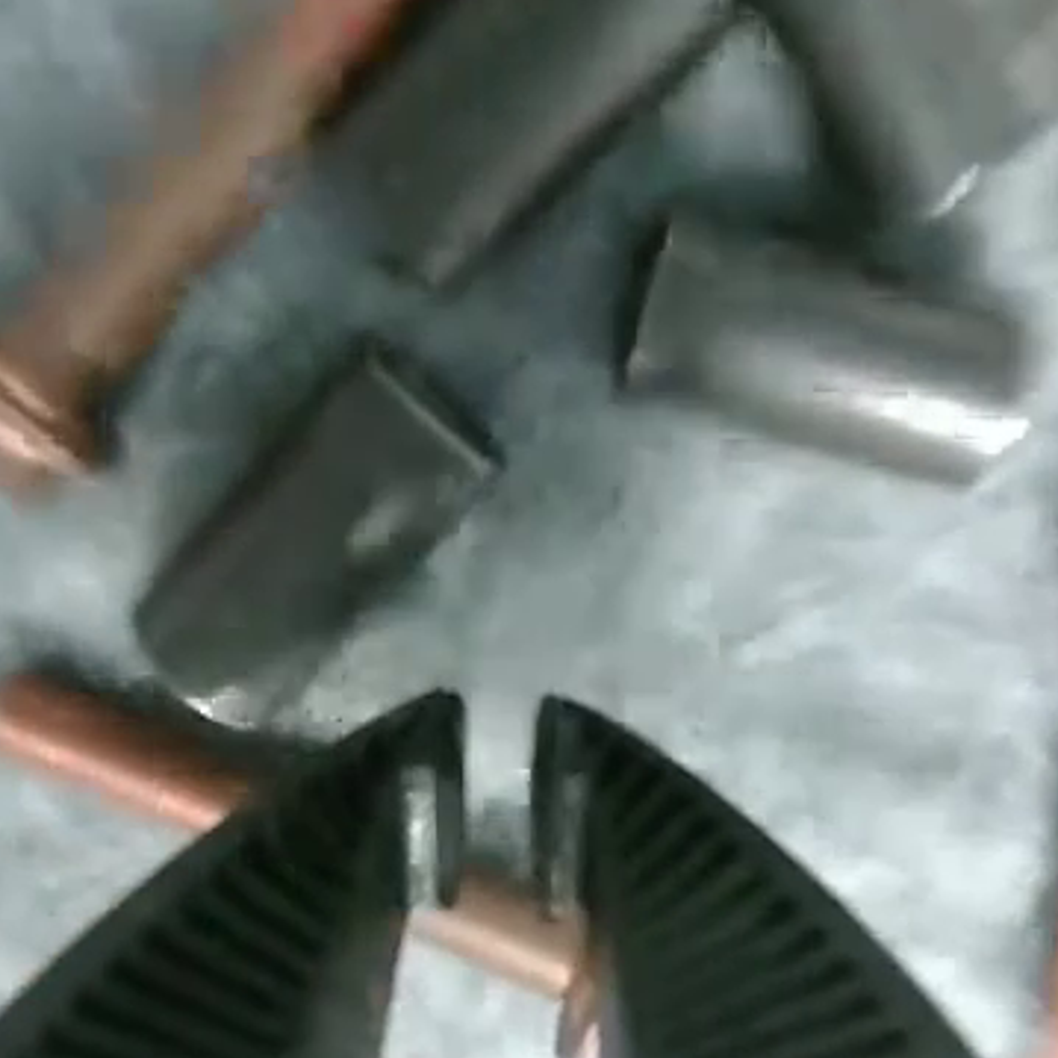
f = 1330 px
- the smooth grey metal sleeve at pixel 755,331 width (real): 1.6 cm
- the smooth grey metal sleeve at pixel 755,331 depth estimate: 11.7 cm
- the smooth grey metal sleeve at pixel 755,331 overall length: 3.5 cm
